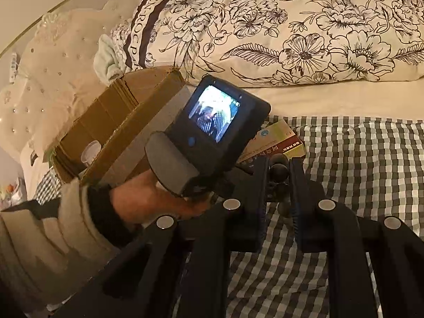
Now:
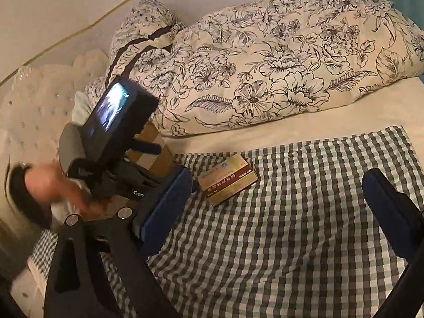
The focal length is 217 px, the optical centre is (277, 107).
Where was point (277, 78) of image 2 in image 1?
[337, 34]
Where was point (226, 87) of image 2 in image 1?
[273, 36]
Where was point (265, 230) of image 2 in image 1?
hidden
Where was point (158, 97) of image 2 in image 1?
[189, 40]
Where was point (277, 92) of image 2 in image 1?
[336, 51]
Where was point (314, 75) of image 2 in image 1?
[381, 38]
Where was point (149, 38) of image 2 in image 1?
out of view
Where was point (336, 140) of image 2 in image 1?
[400, 123]
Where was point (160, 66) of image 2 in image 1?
[196, 7]
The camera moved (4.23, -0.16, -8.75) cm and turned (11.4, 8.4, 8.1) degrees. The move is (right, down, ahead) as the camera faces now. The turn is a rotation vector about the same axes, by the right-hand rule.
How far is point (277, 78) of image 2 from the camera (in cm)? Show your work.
In image 1: (337, 34)
Lens distortion: too large to triangulate
Depth by eye ≈ 52.2 cm
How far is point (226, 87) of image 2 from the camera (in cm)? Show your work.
In image 1: (273, 36)
Lens distortion: small
Corrected for the turn = (273, 36) rotated by (-11.4, -8.4, -8.1) degrees = (235, 84)
Shift in x = 235 - 226 = 9 px, too small to triangulate
Depth by eye ≈ 53.5 cm
